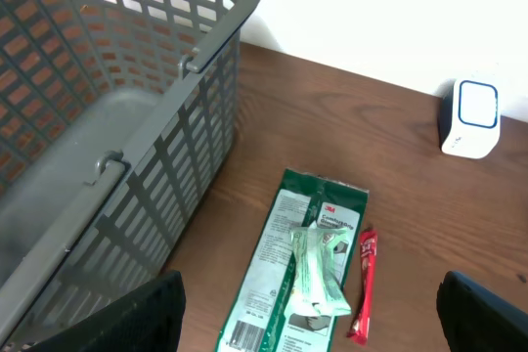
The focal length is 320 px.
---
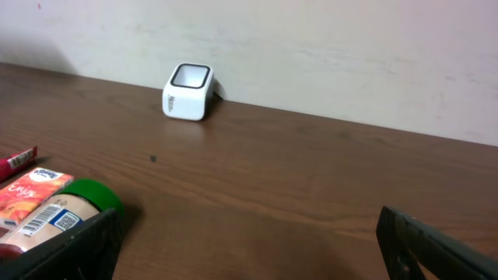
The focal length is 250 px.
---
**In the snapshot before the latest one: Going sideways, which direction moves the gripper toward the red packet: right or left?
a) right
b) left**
a)

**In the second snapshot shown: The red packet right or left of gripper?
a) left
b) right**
a)

